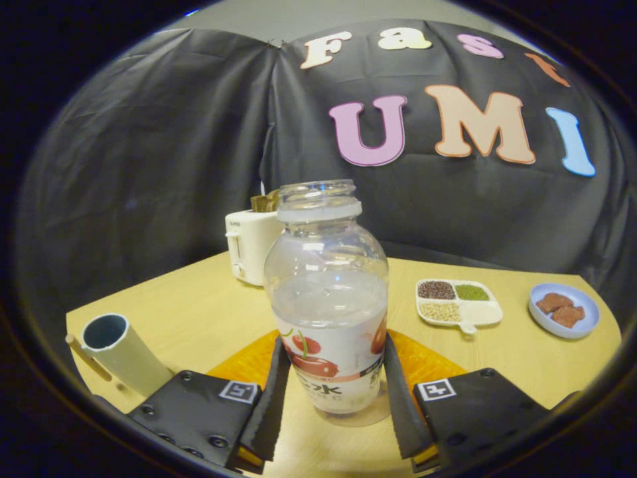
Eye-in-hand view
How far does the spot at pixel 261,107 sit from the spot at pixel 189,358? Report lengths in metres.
roughly 1.25 metres
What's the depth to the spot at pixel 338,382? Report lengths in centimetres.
10 centimetres from the camera.
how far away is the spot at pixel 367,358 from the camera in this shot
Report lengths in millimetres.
Somewhere near 99 millimetres.
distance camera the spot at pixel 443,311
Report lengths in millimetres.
Looks like 275 millimetres.
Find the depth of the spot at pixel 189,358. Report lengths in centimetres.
Around 21 centimetres.
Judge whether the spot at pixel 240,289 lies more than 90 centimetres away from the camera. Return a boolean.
false
